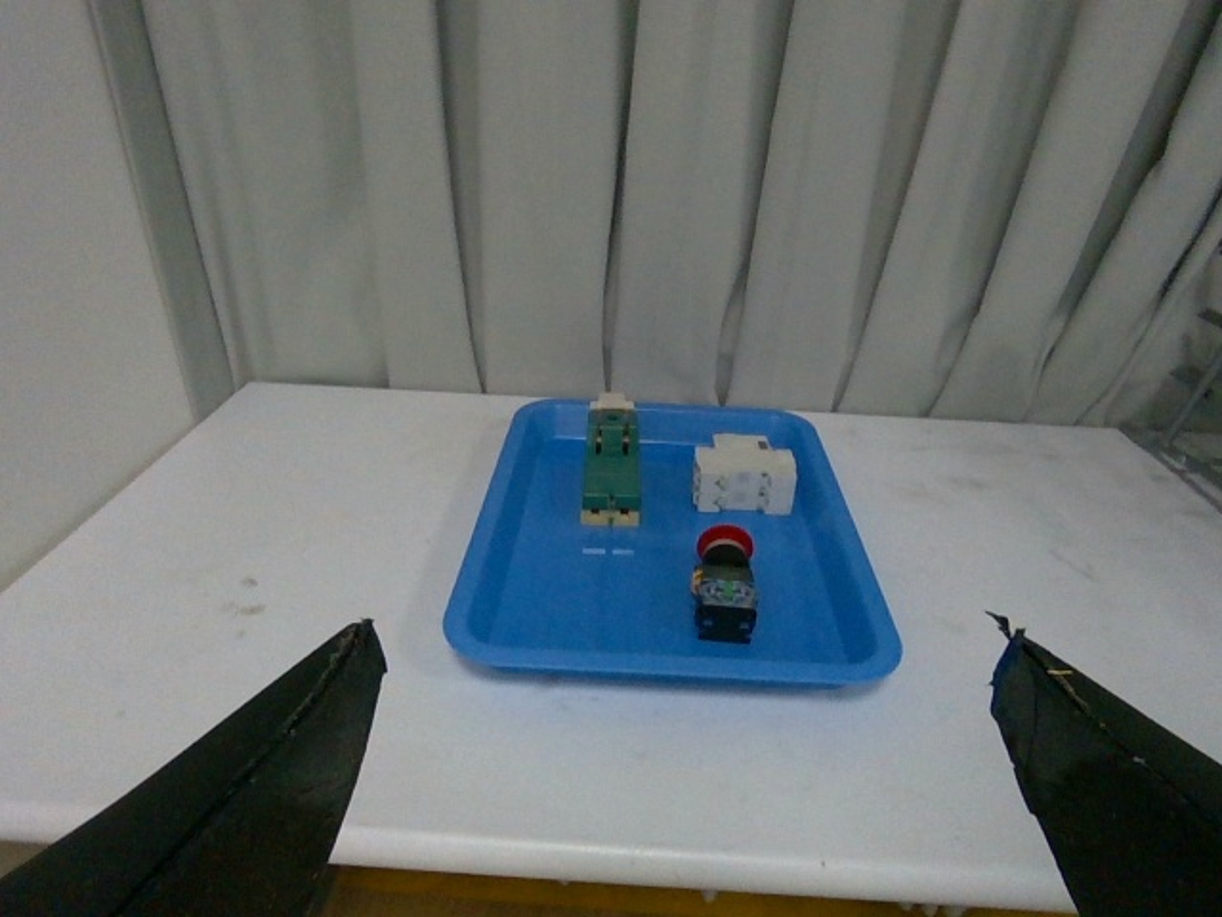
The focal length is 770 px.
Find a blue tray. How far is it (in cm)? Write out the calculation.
Position in the image: (566, 597)
Opposite edges: (474, 532), (863, 552)
Span in the image = √((863 - 474)² + (552 - 532)²) = 390 px
Real span ≈ 25.5 cm
Depth = focal length · real span / span in the image = 770 · 25.5 / 390 = 50.3 cm
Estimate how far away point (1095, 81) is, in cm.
55.7
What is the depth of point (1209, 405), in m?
0.68
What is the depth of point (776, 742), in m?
0.41
